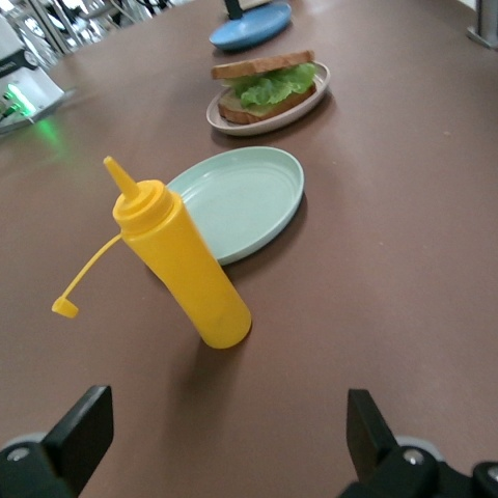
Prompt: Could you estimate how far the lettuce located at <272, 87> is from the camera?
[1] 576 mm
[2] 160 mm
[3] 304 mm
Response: 1

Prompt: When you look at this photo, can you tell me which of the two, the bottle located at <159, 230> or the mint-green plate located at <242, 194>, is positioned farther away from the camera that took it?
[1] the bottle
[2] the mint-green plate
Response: 2

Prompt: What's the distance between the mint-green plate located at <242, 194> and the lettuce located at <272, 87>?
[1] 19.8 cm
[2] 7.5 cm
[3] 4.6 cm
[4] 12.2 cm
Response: 1

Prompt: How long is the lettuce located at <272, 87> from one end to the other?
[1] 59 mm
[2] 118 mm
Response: 2

